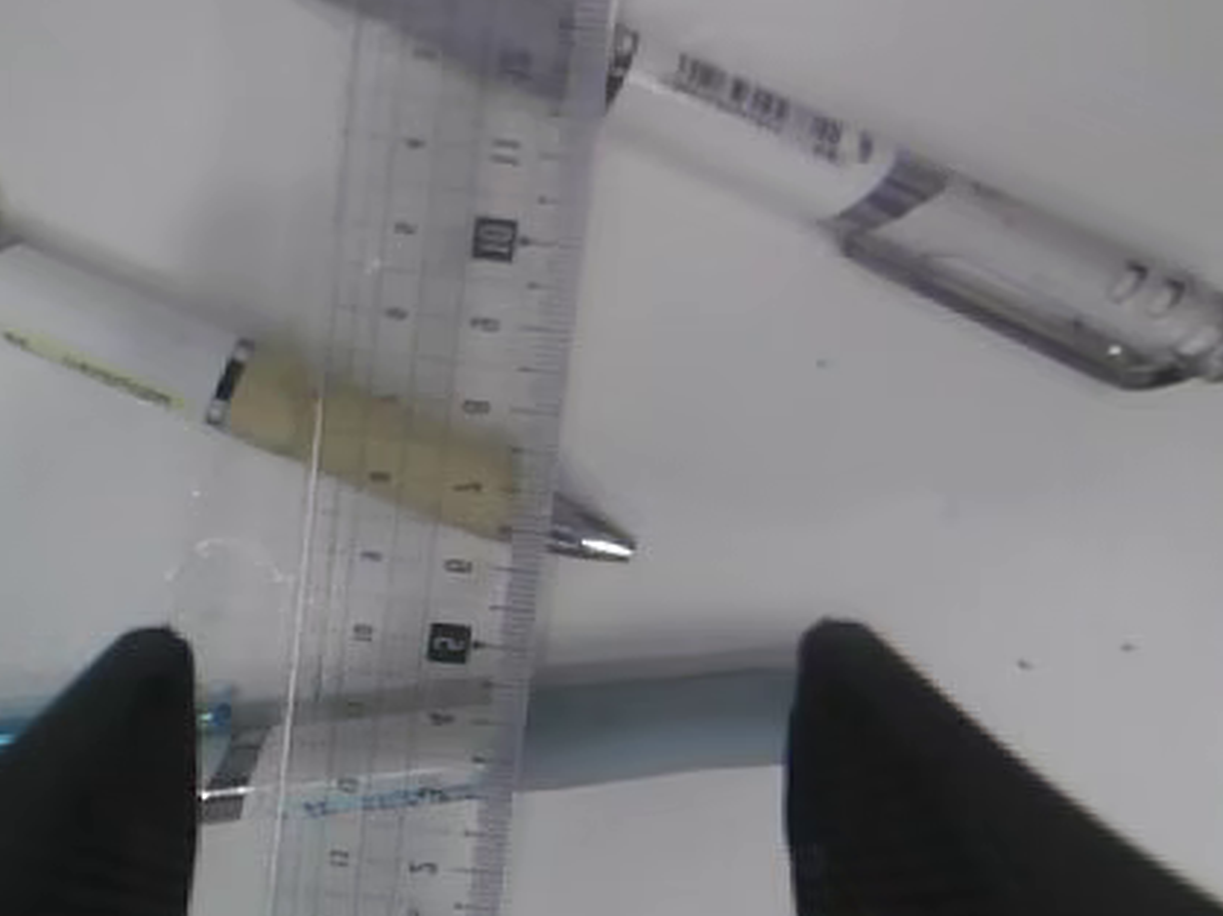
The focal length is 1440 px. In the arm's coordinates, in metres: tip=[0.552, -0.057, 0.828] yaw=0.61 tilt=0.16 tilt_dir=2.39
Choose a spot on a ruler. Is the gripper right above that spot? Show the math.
Ruler: at (452, 399)
Where the gripper would land: (501, 531)
Gap right in the image ~ -0.005 m
Gap up in the image ~ 0.015 m
Image right, in the arm's axes = (cos(yaw), sin(yaw)) = (cos(0.61), sin(0.61)) = (0.820, 0.573)
Image up, in the arm's axes = (-sin(yaw), cos(yaw)) = (-0.573, 0.820)
Move = gap right * image right + gap up * image up = -0.005 * (0.820, 0.573) + 0.015 * (-0.573, 0.820) = (-0.013, 0.009) m
Goal = tip + move = (0.552, -0.057) + (-0.013, 0.009) = (0.539, -0.048) m
Length of the move = sqrt((-0.013)**2 + 0.009**2) = 0.016 m
Lined up (within 0.02 m)? 0.016 < 0.02, so yes
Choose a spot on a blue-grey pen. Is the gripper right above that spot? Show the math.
Blue-grey pen: at (408, 756)
Where the gripper would land: (501, 531)
Gap right in the image ~ -0.011 m
Gap up in the image ~ -0.029 m
Image right, in the arm's axes = (cos(yaw), sin(yaw)) = (cos(0.61), sin(0.61)) = (0.820, 0.573)
Image up, in the arm's axes = (-sin(yaw), cos(yaw)) = (-0.573, 0.820)
Move = gap right * image right + gap up * image up = -0.011 * (0.820, 0.573) + (-0.029) * (-0.573, 0.820) = (0.008, -0.030) m
Goal = tip + move = (0.552, -0.057) + (0.008, -0.030) = (0.560, -0.087) m
Length of the move = sqrt(0.008**2 + (-0.030)**2) = 0.031 m
Lined up (within 0.02 m)? 0.031 >= 0.02, so no
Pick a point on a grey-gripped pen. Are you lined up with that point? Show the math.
Grey-gripped pen: at (759, 136)
Where the gripper would land: (501, 531)
Gap right in the image ~ 0.028 m
Gap up in the image ~ 0.046 m
Image right, in the arm's axes = (cos(yaw), sin(yaw)) = (cos(0.61), sin(0.61)) = (0.820, 0.573)
Image up, in the arm's axes = (-sin(yaw), cos(yaw)) = (-0.573, 0.820)
Move = gap right * image right + gap up * image up = 0.028 * (0.820, 0.573) + 0.046 * (-0.573, 0.820) = (-0.003, 0.054) m
Goal = tip + move = (0.552, -0.057) + (-0.003, 0.054) = (0.549, -0.003) m
Length of the move = sqrt((-0.003)**2 + 0.054**2) = 0.054 m
Lined up (within 0.02 m)? 0.054 >= 0.02, so no
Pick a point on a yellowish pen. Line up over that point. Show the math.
Yellowish pen: at (86, 326)
Where the gripper would land: (501, 531)
Gap right in the image ~ -0.047 m
Gap up in the image ~ 0.024 m
Image right, in the arm's axes = (cos(yaw), sin(yaw)) = (cos(0.61), sin(0.61)) = (0.820, 0.573)
Image up, in the arm's axes = (-sin(yaw), cos(yaw)) = (-0.573, 0.820)
Move = gap right * image right + gap up * image up = -0.047 * (0.820, 0.573) + 0.024 * (-0.573, 0.820) = (-0.052, -0.007) m
Goal = tip + move = (0.552, -0.057) + (-0.052, -0.007) = (0.500, -0.064) m
Length of the move = sqrt((-0.052)**2 + (-0.007)**2) = 0.052 m
Already lined up (within 0.02 m)? 0.052 >= 0.02, so no
